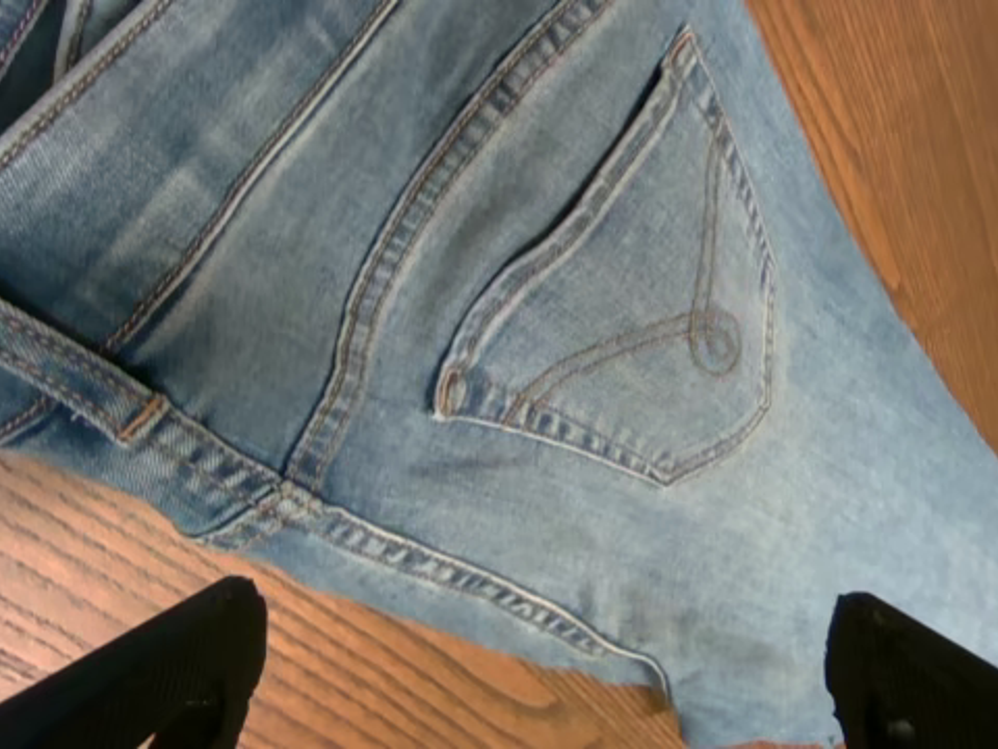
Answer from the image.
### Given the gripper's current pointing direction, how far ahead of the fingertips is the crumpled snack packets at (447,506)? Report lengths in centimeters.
No crumpled snack packets in view, so I can't say.

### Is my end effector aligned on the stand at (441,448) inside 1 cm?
There isn't a stand in this view.

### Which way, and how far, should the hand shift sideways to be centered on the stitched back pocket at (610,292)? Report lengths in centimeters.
2.3 cm right

